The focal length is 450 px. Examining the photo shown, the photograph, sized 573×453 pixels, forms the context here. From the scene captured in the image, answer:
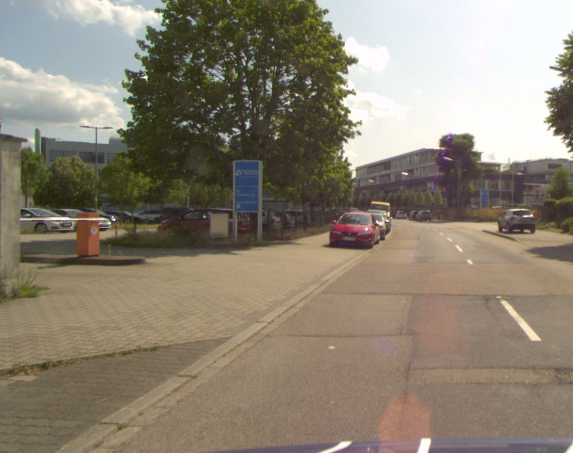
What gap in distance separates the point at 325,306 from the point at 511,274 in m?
6.47

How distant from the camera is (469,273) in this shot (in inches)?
484

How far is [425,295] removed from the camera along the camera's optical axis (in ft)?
30.0

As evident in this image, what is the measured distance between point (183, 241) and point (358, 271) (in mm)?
8374

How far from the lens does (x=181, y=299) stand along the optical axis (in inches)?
349

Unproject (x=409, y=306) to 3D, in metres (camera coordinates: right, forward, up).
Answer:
(2.13, 7.60, -1.39)

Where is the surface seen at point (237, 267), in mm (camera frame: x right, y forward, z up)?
(-1055, 12748, -1063)

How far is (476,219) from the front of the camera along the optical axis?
5800 centimetres

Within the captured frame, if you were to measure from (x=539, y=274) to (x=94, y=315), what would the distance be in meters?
10.2

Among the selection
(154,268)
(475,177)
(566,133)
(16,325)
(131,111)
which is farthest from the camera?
(475,177)

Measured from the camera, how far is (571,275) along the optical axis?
10.9 m

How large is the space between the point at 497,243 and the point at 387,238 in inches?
246

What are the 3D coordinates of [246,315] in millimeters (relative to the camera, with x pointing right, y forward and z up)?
(-485, 7655, -1384)

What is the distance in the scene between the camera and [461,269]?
42.7ft

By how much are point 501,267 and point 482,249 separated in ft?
23.3

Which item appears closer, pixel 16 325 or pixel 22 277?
pixel 16 325

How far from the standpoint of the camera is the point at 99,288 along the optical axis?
997cm

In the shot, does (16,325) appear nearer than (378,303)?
Yes

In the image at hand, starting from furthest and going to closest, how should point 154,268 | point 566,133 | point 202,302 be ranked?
point 566,133 → point 154,268 → point 202,302

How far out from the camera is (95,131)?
41.5 m

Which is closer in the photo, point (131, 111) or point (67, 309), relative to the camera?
point (67, 309)

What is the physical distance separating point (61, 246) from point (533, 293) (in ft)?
61.4

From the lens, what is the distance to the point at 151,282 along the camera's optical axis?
10.6 m
